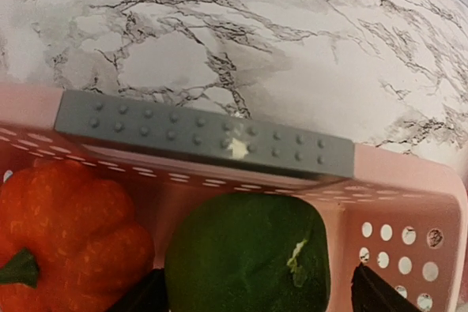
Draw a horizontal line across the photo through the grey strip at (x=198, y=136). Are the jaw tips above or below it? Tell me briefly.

In the photo, the jaw tips are below the grey strip at (x=198, y=136).

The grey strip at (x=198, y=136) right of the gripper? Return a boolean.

False

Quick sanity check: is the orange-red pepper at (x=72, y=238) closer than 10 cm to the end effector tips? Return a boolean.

True

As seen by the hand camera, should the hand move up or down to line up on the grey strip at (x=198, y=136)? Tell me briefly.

Up, toward the grey strip at (x=198, y=136).

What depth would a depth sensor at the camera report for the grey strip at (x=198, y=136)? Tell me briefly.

Around 6.1 cm.

